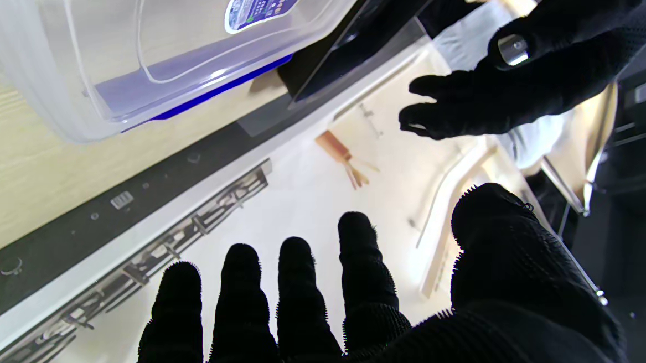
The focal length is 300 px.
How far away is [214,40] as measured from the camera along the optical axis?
0.145m

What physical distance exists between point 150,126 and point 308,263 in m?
0.301

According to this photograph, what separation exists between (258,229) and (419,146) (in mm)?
505

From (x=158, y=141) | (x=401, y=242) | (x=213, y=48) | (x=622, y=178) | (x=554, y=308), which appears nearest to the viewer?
(x=554, y=308)

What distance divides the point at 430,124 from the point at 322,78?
300 mm

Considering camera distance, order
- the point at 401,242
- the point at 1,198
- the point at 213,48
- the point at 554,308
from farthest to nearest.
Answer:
the point at 401,242 → the point at 1,198 → the point at 213,48 → the point at 554,308

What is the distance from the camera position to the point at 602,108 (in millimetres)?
1870

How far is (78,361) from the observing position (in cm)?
34.5

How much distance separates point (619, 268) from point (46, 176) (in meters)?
3.416

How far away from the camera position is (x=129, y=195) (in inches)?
17.47

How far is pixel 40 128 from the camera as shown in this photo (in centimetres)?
22.5

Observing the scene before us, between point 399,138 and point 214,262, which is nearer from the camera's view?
point 214,262

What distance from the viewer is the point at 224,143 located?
0.568 meters

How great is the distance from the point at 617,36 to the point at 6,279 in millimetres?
596

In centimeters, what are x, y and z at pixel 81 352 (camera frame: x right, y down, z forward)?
(-28.3, 20.0, 34.9)

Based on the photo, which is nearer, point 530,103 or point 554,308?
point 554,308

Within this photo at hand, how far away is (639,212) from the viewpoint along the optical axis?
2.559 meters

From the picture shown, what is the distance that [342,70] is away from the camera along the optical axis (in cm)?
50.9

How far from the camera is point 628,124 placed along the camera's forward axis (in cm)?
261.8

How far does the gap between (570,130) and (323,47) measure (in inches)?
69.60

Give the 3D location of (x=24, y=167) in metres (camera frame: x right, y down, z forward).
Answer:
(-0.255, -0.012, 0.254)

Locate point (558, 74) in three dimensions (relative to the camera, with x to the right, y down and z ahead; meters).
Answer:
(0.146, -0.066, 0.186)

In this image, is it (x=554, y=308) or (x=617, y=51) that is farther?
(x=617, y=51)
